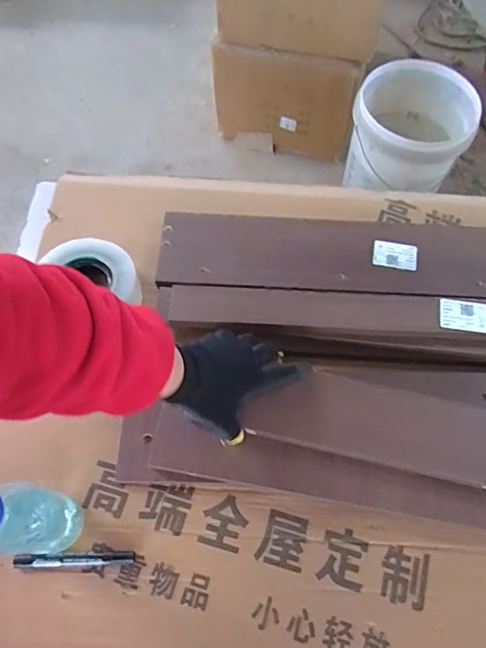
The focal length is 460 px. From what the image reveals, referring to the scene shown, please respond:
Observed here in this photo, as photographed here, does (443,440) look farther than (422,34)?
No

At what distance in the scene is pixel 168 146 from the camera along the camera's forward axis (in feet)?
5.39

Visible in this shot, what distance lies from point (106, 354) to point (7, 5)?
2388mm

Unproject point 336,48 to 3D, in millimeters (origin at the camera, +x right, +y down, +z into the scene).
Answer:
(262, -760, 1327)

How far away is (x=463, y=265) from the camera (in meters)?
0.65

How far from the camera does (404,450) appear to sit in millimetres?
504

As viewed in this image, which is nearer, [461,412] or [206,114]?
[461,412]

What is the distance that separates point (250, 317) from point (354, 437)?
0.626ft

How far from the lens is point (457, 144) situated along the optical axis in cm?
116.8

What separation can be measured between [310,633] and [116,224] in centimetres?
57.3

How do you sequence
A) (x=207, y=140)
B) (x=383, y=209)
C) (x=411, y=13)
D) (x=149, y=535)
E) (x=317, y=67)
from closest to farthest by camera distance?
(x=149, y=535)
(x=383, y=209)
(x=317, y=67)
(x=207, y=140)
(x=411, y=13)

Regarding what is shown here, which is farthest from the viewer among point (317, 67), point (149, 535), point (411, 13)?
point (411, 13)

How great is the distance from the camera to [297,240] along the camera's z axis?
657mm

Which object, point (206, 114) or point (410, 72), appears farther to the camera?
point (206, 114)

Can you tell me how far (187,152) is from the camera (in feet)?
5.37

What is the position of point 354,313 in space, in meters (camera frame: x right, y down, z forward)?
(0.139, -0.012, 0.571)

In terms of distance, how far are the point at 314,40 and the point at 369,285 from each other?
39.22 inches

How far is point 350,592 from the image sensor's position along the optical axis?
48.2 centimetres

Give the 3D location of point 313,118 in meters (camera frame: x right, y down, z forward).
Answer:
(0.224, -0.641, 1.490)

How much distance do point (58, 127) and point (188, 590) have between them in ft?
5.12

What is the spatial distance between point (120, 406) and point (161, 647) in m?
0.28

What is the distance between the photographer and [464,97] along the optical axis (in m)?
1.31

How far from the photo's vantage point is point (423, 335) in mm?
566
